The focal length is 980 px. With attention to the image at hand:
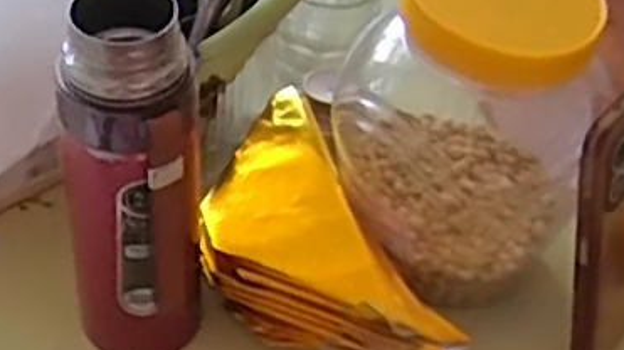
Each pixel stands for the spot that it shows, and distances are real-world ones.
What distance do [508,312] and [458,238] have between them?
0.183 ft

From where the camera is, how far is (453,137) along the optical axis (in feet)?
1.957

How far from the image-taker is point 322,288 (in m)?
0.506

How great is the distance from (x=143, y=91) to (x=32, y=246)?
0.194 m

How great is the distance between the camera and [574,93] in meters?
0.564

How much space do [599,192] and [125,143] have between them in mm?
224

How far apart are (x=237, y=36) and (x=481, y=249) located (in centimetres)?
18.5

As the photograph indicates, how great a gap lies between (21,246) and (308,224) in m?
0.177

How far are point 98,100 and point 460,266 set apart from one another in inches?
9.32

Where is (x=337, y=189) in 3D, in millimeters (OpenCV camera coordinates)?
(14, 8, 542)

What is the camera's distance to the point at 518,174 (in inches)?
23.28

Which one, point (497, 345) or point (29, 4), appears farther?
point (497, 345)

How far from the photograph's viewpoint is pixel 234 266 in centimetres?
52.4

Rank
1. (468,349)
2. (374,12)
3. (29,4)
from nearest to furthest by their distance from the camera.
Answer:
(29,4) < (468,349) < (374,12)

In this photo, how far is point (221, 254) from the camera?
0.523m

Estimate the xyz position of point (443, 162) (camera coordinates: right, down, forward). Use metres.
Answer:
(0.076, -0.008, 0.578)

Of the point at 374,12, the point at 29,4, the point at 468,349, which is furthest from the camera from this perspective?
the point at 374,12

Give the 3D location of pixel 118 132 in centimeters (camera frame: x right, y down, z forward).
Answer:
(-8.4, -1.9, 41.7)

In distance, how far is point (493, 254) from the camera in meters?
0.560

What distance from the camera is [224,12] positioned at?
0.598 m

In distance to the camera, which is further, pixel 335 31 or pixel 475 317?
pixel 335 31

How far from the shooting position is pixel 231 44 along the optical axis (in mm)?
568
